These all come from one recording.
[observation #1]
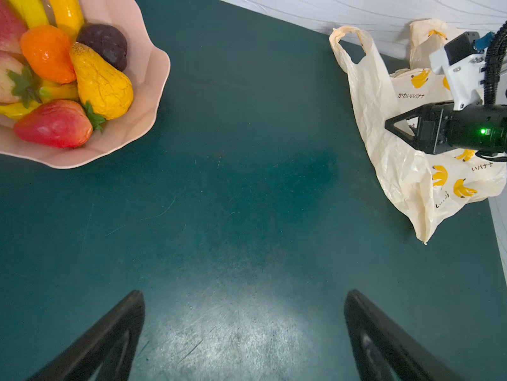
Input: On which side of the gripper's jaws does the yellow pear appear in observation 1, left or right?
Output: left
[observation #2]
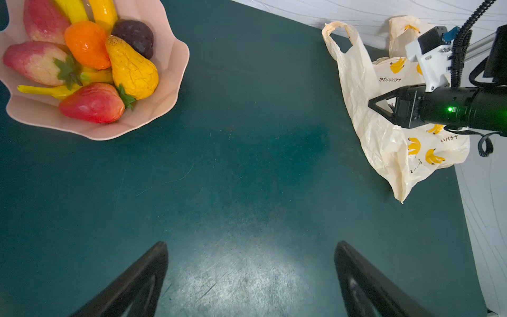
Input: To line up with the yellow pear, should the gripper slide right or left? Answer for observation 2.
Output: left
